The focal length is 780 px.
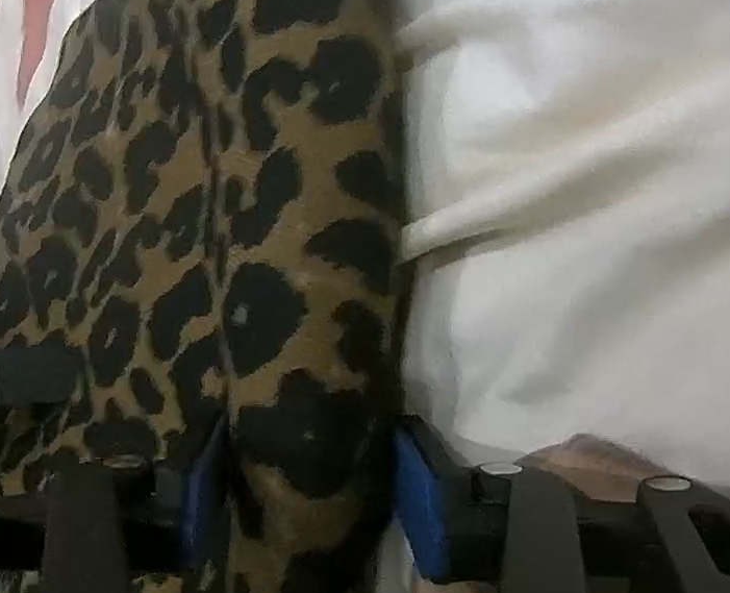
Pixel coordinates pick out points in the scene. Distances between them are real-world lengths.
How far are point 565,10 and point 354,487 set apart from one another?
0.304 feet

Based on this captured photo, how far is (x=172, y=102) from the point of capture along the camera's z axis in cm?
19.6

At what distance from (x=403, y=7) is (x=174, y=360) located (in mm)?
96

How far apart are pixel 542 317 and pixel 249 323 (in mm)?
53

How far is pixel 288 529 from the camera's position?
0.423 ft

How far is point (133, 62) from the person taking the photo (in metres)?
0.206

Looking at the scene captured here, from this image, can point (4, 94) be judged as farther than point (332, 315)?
Yes

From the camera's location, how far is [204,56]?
16.7 cm

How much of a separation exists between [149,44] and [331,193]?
0.092m

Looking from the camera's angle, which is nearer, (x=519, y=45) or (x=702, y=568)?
(x=702, y=568)

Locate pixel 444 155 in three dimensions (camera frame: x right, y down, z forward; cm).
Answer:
(1.6, -2.8, 15.3)

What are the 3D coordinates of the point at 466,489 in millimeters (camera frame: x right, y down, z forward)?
(14, 26, 104)

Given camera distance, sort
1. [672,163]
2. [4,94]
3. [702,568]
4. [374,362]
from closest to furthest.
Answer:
[702,568]
[672,163]
[374,362]
[4,94]

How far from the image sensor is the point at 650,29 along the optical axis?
121 millimetres

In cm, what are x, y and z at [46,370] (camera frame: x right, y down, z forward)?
(-8.8, 2.1, 20.4)

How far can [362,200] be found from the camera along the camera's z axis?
0.143 metres

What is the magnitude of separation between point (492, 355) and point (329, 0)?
0.238ft

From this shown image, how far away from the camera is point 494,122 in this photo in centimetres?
14.4

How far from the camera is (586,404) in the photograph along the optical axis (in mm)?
127

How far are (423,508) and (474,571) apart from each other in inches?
0.50

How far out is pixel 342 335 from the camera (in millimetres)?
134

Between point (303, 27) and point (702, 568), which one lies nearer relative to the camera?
point (702, 568)

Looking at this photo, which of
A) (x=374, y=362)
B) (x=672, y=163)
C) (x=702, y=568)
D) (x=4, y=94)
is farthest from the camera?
(x=4, y=94)
